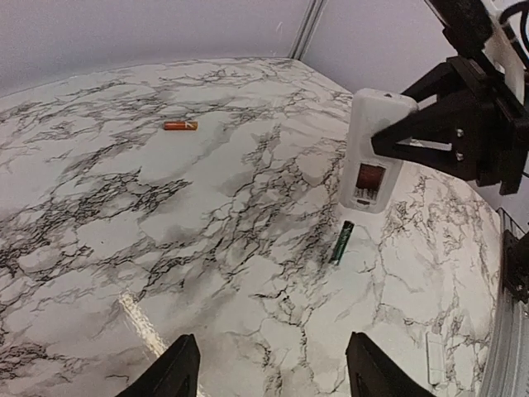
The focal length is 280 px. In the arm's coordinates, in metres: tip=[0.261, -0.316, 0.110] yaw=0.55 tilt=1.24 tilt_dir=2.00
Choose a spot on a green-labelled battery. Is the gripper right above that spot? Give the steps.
Green-labelled battery: at (348, 227)
Spot straight below the gripper: (226, 386)
Error right in the picture ≈ 0.107 m
Error up in the picture ≈ 0.153 m
Picture right, in the arm's axes = (cos(yaw), sin(yaw)) = (cos(0.55), sin(0.55)) = (0.853, 0.523)
Picture up, in the arm's axes = (-sin(yaw), cos(yaw)) = (-0.523, 0.853)
Move = error right * picture right + error up * picture up = 0.107 * (0.853, 0.523) + 0.153 * (-0.523, 0.853) = (0.011, 0.186) m
Target = tip + move = (0.261, -0.316) + (0.011, 0.186) = (0.272, -0.130) m
Distance to move = sqrt(0.011^2 + 0.186^2) = 0.186 m
Lined up (within 0.02 m)? 0.186 >= 0.02, so no
